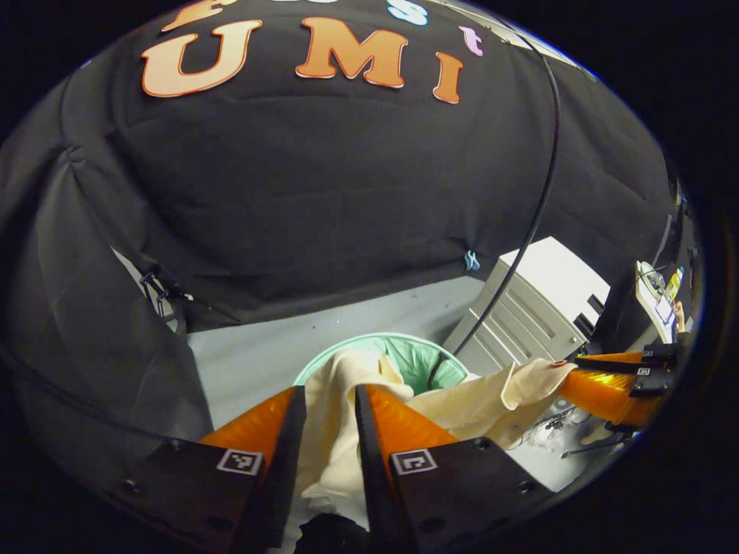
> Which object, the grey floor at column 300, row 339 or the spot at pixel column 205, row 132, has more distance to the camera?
grey floor at column 300, row 339
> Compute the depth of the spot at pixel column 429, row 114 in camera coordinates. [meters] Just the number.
0.614
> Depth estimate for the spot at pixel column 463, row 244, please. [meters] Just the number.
1.092
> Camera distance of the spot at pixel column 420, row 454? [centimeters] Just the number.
6.4
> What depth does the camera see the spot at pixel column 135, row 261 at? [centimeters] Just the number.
53.9
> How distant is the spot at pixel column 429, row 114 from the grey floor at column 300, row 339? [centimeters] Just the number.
106.5
